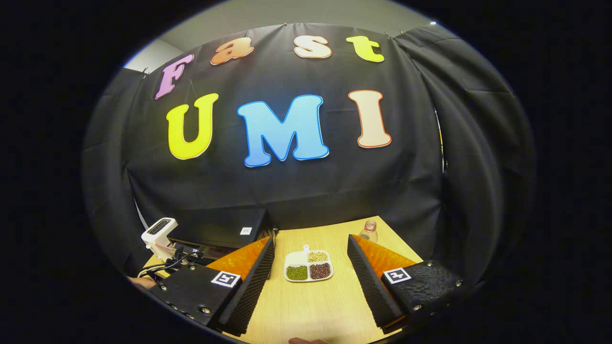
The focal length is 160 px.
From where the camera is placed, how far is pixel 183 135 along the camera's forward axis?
49.2 cm

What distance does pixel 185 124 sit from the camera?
0.48 metres

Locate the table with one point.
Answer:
[311,306]

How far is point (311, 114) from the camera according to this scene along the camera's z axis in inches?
20.90

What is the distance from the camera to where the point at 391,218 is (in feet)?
2.15

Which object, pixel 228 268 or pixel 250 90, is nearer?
pixel 228 268

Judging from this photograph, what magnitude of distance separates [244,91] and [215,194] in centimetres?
50.8

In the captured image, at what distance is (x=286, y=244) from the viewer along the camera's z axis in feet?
1.88

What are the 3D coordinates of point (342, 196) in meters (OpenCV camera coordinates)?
(0.151, 0.099, 0.630)

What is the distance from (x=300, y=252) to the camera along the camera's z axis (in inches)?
19.57

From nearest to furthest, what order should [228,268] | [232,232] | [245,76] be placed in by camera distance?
[228,268] → [232,232] → [245,76]

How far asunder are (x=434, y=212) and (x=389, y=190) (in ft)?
1.21

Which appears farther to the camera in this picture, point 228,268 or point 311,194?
point 311,194

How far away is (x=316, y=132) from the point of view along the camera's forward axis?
54.9 cm

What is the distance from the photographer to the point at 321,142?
558 mm

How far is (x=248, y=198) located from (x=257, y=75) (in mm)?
594

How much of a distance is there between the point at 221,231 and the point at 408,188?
0.80m

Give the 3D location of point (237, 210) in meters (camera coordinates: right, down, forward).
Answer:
(-0.264, 0.152, 0.532)
